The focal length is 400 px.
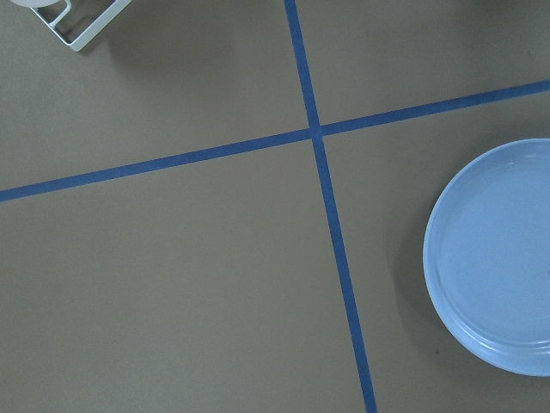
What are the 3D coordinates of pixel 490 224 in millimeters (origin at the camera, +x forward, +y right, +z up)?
(362, 195, -14)

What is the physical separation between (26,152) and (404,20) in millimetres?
373

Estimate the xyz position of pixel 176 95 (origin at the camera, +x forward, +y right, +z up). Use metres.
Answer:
(0.372, -0.092, 0.105)

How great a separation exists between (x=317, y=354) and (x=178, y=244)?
0.536 feet

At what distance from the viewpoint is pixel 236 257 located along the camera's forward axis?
37.0cm

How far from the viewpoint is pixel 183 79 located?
37.2 centimetres

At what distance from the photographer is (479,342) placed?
0.356 m

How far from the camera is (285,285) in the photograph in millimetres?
368

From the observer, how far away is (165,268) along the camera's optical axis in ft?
1.219

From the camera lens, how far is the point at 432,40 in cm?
36.6

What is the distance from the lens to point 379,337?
36.6 cm

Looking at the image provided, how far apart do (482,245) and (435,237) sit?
45 millimetres

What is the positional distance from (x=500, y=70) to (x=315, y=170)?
192mm

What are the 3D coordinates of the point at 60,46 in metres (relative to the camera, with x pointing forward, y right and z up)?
(0.376, -0.203, 0.154)

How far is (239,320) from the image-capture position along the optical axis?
36.9 cm

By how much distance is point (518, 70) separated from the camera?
36.4 centimetres

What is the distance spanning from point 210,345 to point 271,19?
307 mm

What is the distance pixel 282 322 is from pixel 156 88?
0.808ft
